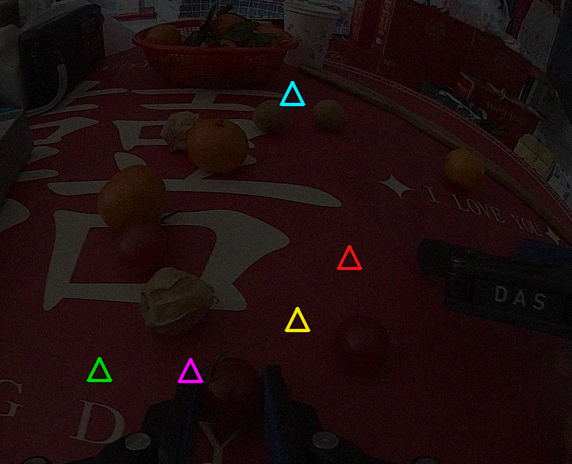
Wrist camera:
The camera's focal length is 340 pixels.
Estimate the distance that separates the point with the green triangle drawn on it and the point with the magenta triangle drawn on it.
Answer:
1.6 inches
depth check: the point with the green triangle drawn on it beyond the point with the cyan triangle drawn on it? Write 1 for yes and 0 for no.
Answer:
0
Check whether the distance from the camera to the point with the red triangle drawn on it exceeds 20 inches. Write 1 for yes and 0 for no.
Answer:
0
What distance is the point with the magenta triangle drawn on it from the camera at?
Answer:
4.1 inches
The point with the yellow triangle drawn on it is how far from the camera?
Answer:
5.7 inches
